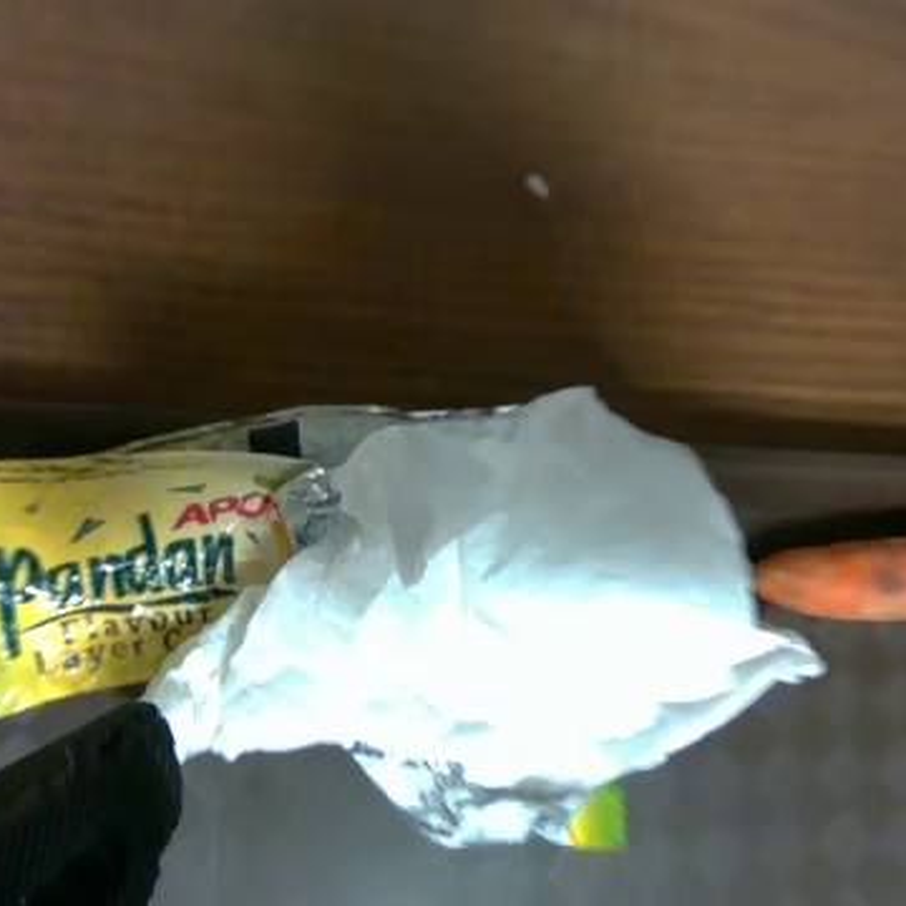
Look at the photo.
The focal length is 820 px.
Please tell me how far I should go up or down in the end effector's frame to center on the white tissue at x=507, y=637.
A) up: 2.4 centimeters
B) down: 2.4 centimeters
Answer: B
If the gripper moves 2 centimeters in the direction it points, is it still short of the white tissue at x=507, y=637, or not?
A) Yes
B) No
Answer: A
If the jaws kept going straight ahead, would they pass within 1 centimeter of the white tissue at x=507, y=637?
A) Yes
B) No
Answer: B
